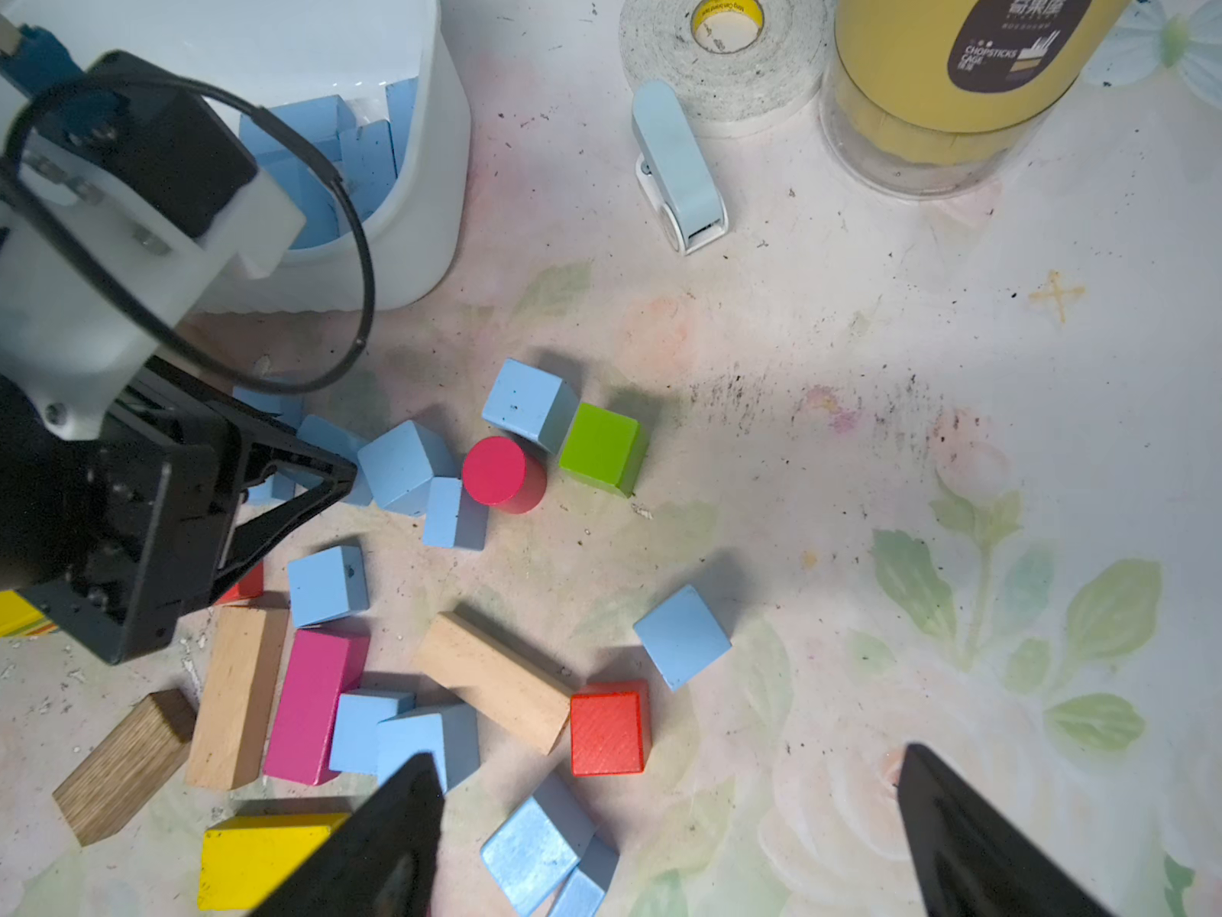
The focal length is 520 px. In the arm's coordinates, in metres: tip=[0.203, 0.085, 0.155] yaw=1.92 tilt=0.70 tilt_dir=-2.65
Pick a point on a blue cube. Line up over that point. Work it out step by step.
Blue cube: pixel (683, 638)
Spot straight below the gripper: (694, 679)
Error right in the picture ~ -0.004 m
Error up in the picture ~ 0.014 m
Picture right, in the arm's axes = (cos(yaw), sin(yaw)) = (cos(1.92), sin(1.92)) = (-0.342, 0.940)
Picture up, in the arm's axes = (-sin(yaw), cos(yaw)) = (-0.940, -0.342)
Move = error right * picture right + error up * picture up = -0.004 * (-0.342, 0.940) + 0.014 * (-0.940, -0.342) = (-0.012, -0.009) m
New position = tip + move = (0.203, 0.085) + (-0.012, -0.009) = (0.191, 0.076) m
Distance to move = sqrt((-0.012)**2 + (-0.009)**2) = 0.015 m
Lined up already (within 0.02 m)? 0.015 < 0.02, so yes
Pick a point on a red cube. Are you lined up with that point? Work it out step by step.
Red cube: pixel (607, 708)
Spot straight below the gripper: (694, 679)
Error right in the picture ~ -0.036 m
Error up in the picture ~ -0.011 m
Picture right, in the arm's axes = (cos(yaw), sin(yaw)) = (cos(1.92), sin(1.92)) = (-0.342, 0.940)
Picture up, in the arm's axes = (-sin(yaw), cos(yaw)) = (-0.940, -0.342)
Move = error right * picture right + error up * picture up = -0.036 * (-0.342, 0.940) + (-0.011) * (-0.940, -0.342) = (0.023, -0.030) m
New position = tip + move = (0.203, 0.085) + (0.023, -0.030) = (0.226, 0.055) m
Distance to move = sqrt(0.023**2 + (-0.030)**2) = 0.038 m
Lined up (within 0.02 m)? 0.038 >= 0.02, so no
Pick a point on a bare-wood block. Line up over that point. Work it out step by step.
Bare-wood block: pixel (139, 756)
Spot straight below the gripper: (694, 679)
Error right in the picture ~ -0.261 m
Error up in the picture ~ -0.040 m
Picture right, in the arm's axes = (cos(yaw), sin(yaw)) = (cos(1.92), sin(1.92)) = (-0.342, 0.940)
Picture up, in the arm's axes = (-sin(yaw), cos(yaw)) = (-0.940, -0.342)
Move = error right * picture right + error up * picture up = -0.261 * (-0.342, 0.940) + (-0.040) * (-0.940, -0.342) = (0.127, -0.232) m
New position = tip + move = (0.203, 0.085) + (0.127, -0.232) = (0.330, -0.147) m
Distance to move = sqrt(0.127**2 + (-0.232)**2) = 0.264 m
Lined up already (within 0.02 m)? 0.264 >= 0.02, so no
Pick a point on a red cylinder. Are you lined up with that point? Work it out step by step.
Red cylinder: pixel (505, 479)
Spot straight below the gripper: (694, 679)
Error right in the picture ~ -0.085 m
Error up in the picture ~ 0.078 m
Picture right, in the arm's axes = (cos(yaw), sin(yaw)) = (cos(1.92), sin(1.92)) = (-0.342, 0.940)
Picture up, in the arm's axes = (-sin(yaw), cos(yaw)) = (-0.940, -0.342)
Move = error right * picture right + error up * picture up = -0.085 * (-0.342, 0.940) + 0.078 * (-0.940, -0.342) = (-0.044, -0.107) m
New position = tip + move = (0.203, 0.085) + (-0.044, -0.107) = (0.159, -0.022) m
Distance to move = sqrt((-0.044)**2 + (-0.107)**2) = 0.116 m
Lined up (within 0.02 m)? 0.116 >= 0.02, so no
